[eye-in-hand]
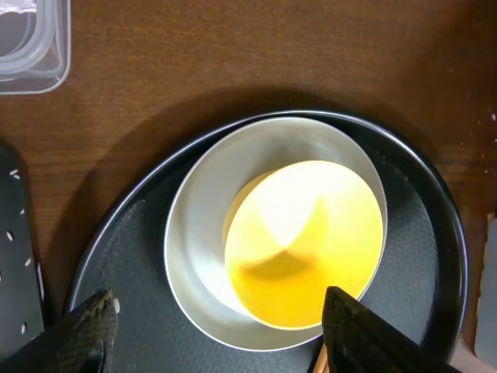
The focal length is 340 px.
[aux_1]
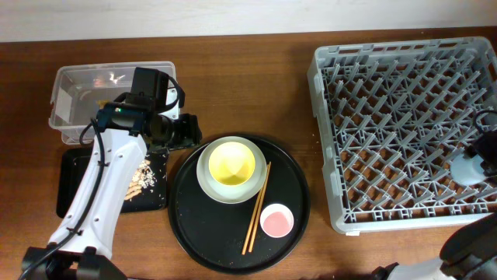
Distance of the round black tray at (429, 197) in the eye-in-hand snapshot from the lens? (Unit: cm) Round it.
32
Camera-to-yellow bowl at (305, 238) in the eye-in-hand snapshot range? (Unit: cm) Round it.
29
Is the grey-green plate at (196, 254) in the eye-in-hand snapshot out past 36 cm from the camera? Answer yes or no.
No.
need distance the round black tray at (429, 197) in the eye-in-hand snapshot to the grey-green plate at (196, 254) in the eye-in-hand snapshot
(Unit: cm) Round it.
22
